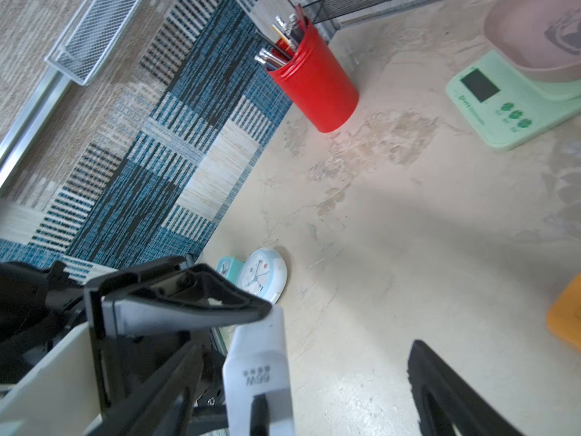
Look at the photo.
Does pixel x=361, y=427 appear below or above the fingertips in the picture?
below
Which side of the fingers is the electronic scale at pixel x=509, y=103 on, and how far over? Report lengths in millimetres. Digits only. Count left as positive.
-225
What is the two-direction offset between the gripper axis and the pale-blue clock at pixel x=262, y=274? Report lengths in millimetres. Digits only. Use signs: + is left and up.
+76, -180
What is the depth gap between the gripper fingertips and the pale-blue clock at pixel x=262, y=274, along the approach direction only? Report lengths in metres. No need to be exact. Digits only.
0.27
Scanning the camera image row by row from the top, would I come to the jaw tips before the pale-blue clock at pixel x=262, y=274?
no
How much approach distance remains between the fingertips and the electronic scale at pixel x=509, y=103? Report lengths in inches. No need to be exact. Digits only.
9
